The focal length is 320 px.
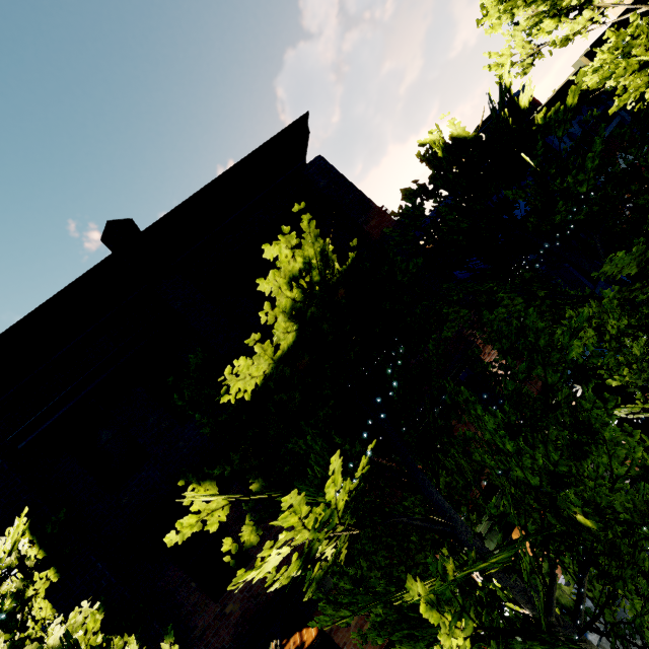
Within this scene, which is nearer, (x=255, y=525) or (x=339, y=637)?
(x=255, y=525)

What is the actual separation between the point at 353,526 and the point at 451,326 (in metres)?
4.49

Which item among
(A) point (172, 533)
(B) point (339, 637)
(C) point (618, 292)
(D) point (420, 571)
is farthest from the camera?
(B) point (339, 637)

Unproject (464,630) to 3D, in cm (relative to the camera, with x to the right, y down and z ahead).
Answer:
(111, 242, 257)

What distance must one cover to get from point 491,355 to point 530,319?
20.1 ft

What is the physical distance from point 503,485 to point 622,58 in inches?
536

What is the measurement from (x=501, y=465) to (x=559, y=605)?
3.36m

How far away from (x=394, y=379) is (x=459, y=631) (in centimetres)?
368

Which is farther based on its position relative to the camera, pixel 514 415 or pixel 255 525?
pixel 255 525

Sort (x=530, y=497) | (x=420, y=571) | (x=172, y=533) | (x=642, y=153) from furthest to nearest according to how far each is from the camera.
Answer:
(x=642, y=153) > (x=420, y=571) > (x=172, y=533) > (x=530, y=497)

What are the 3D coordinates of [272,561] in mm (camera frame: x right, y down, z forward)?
(-369, 1673, 2293)

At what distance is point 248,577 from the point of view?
7.18 feet

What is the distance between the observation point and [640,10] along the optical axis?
35.3ft

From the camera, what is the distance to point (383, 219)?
29.7 ft

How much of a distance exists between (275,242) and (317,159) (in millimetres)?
6854

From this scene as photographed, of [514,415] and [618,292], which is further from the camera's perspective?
[618,292]

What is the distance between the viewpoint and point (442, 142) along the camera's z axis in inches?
227

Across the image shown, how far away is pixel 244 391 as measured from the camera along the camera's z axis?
3.88 metres

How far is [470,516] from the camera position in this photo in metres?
5.41

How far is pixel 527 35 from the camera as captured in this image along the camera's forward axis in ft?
41.1

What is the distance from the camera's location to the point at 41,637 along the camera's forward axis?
27.8ft

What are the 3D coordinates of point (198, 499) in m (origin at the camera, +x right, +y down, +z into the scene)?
(-1.34, 1.86, 3.45)

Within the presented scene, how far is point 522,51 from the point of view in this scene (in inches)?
517
